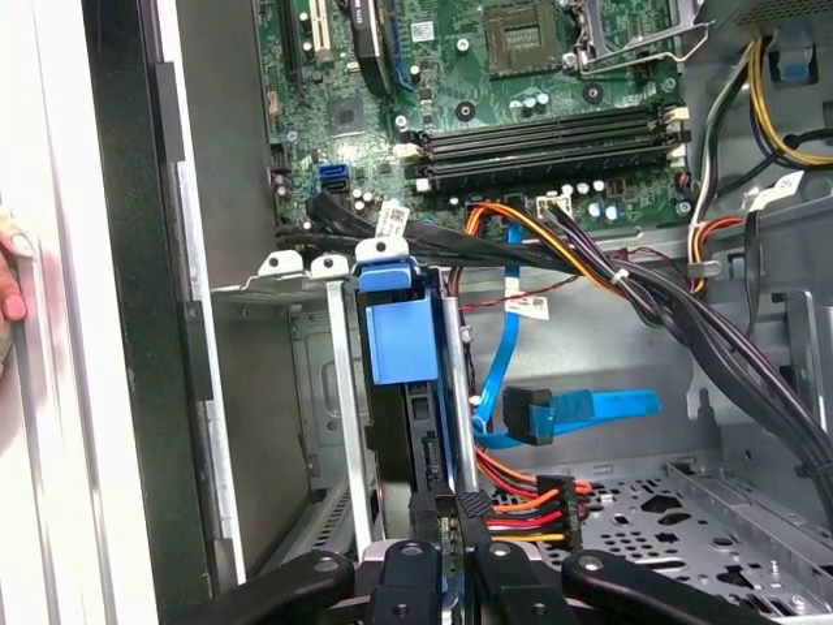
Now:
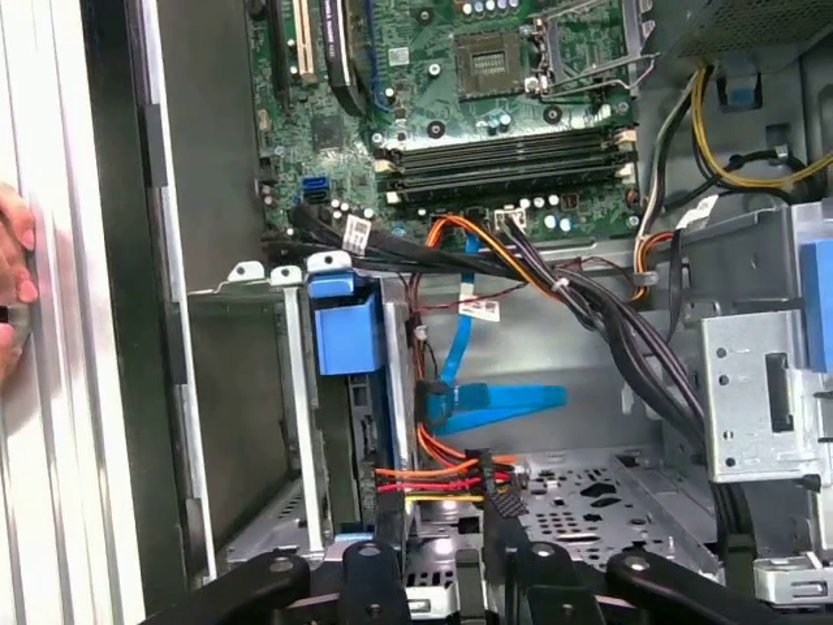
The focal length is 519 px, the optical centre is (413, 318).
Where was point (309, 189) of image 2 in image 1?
[326, 178]
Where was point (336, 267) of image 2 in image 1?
[390, 255]
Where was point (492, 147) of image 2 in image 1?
[529, 129]
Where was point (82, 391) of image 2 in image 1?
[73, 409]
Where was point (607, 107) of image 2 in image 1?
[652, 84]
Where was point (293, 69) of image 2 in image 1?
[307, 46]
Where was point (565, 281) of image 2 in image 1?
[625, 273]
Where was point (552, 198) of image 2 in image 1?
[597, 184]
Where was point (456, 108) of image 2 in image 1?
[486, 88]
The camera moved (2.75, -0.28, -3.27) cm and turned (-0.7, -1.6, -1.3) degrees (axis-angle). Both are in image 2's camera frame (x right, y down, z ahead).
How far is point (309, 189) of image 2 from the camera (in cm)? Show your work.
In image 1: (326, 178)
Lens distortion: small
With the camera's turn undone = (326, 178) rotated by (0.7, 1.6, 1.3) degrees = (344, 170)
Shift in x = 344 - 309 = 35 px
Pixels from centre = 344 - 413 = -69 px
Depth = (focal length * move right - pixels from centre * move ahead) / shift = (519 * 2.75 - (-69) * (-3.27)) / 35 = (1427.25 - 225.63) / 35 = 1201.62 / 35 = 34.3 cm
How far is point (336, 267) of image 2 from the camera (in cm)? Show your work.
In image 1: (390, 255)
Lens distortion: small
With the camera's turn undone = (390, 255) rotated by (0.7, 1.6, 1.3) degrees = (406, 248)
Shift in x = 406 - 336 = 70 px
Pixels from centre = 406 - 413 = -7 px
Depth = (focal length * move right - pixels from centre * move ahead) / shift = (519 * 2.75 - (-7) * (-3.27)) / 70 = (1427.25 - 22.89) / 70 = 1404.36 / 70 = 20.1 cm
